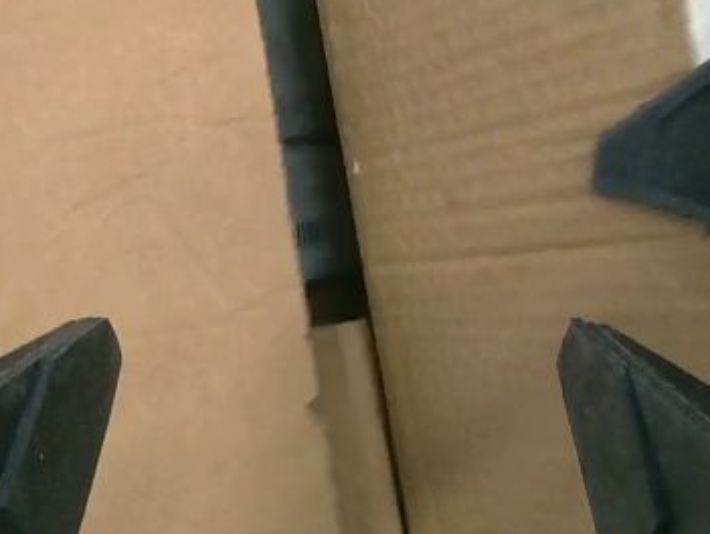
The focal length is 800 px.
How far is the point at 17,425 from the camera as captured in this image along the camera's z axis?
0.368ft

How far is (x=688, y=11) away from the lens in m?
0.151

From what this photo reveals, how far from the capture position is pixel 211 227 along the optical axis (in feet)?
0.753

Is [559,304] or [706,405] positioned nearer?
[706,405]

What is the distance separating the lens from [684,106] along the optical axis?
14.8cm

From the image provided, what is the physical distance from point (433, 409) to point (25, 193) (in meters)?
0.140

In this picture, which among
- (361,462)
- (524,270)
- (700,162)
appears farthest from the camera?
(361,462)

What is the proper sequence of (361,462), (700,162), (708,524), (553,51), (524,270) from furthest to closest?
(361,462)
(524,270)
(553,51)
(700,162)
(708,524)

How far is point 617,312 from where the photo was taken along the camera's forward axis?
179mm

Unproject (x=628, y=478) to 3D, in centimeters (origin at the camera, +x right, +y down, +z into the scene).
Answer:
(4.1, 3.2, 11.9)

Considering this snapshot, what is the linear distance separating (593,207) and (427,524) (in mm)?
127

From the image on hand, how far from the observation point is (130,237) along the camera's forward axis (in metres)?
0.235

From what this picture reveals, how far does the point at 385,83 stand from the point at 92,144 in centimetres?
8.8

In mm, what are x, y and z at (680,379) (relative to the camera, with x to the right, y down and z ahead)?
(45, 16, 110)

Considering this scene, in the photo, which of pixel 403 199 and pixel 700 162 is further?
pixel 403 199

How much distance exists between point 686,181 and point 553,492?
93 millimetres

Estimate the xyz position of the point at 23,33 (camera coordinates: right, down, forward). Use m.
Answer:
(-0.099, -0.070, 0.235)

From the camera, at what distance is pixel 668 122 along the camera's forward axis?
15.1 cm

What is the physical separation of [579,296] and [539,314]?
0.015 meters

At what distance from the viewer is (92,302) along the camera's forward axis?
240mm

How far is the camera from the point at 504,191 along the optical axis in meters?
0.200
